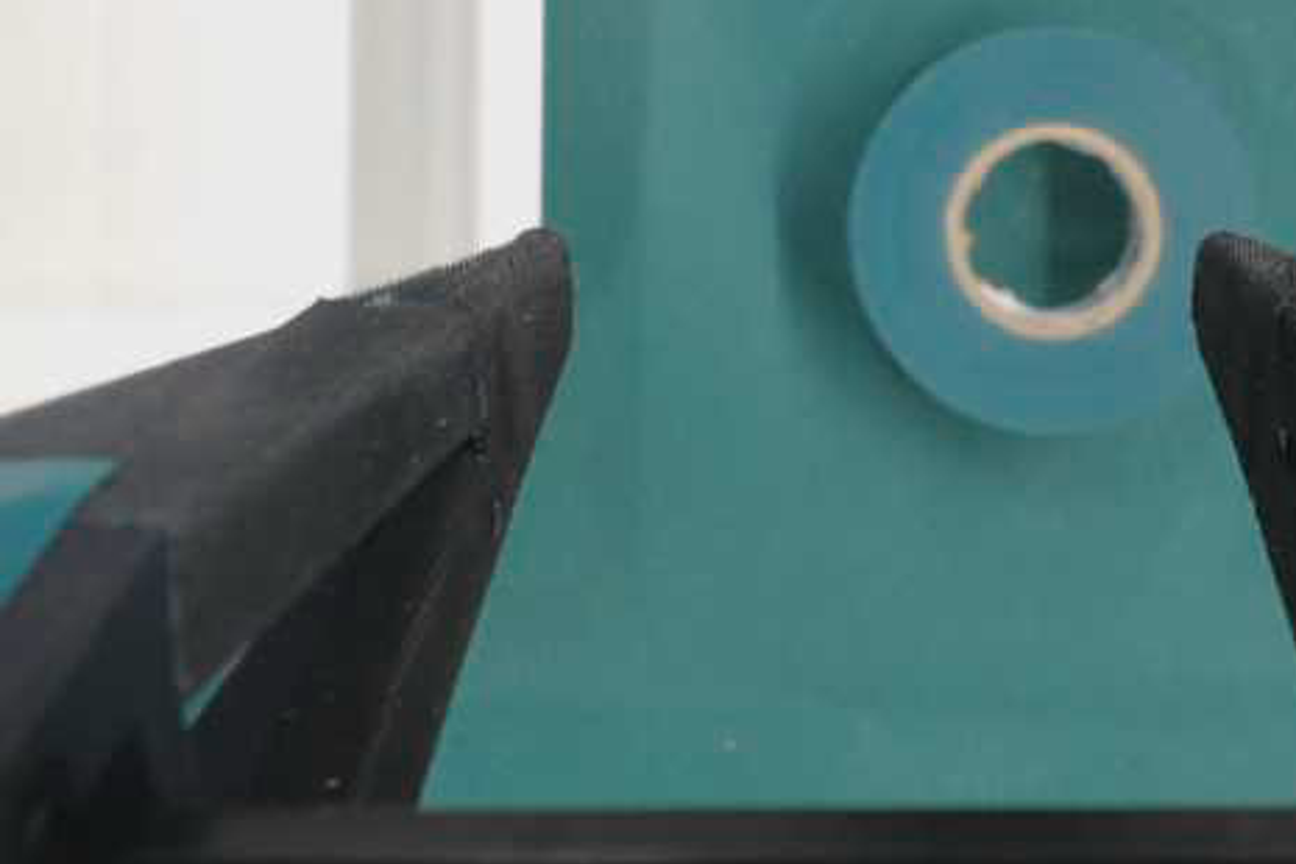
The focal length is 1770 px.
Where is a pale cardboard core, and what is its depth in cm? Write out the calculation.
Position in the image: (1074, 321)
Opposite edges: (946, 232), (1163, 232)
Apparent span = 1163 − 946 = 217 px
True span ≈ 3.8 cm
Distance from the camera = focal length × true span ÷ apparent span = 1770 × 3.8 ÷ 217 = 31.0 cm
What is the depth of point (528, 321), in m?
0.150
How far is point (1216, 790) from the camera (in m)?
0.329
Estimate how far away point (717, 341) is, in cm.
32.2
